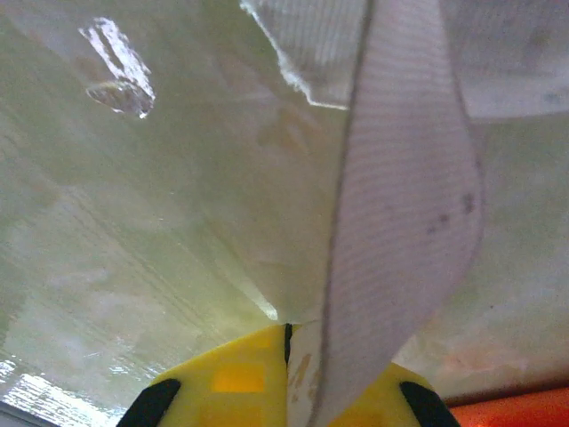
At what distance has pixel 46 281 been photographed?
0.275ft

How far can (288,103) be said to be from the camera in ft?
0.18

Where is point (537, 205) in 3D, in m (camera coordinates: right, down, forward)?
(0.051, -0.002, 0.070)

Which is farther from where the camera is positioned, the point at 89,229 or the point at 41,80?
the point at 89,229

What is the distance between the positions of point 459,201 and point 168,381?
0.06m

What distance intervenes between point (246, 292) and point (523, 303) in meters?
0.07

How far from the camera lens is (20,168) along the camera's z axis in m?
0.06

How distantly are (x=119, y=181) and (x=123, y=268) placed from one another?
2.5 cm

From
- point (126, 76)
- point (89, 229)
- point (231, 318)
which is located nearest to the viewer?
point (126, 76)

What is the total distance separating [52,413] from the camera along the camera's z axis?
135 millimetres

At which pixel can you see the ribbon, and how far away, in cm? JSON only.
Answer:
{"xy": [400, 205], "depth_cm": 6.3}

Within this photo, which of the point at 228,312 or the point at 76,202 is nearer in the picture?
the point at 76,202

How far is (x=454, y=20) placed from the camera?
4.8 centimetres

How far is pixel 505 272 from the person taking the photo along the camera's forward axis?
0.273 ft

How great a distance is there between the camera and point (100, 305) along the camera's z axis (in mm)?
90

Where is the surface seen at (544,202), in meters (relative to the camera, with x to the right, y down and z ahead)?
(0.052, -0.002, 0.069)

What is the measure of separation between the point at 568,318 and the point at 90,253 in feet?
0.41

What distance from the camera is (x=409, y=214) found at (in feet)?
0.21
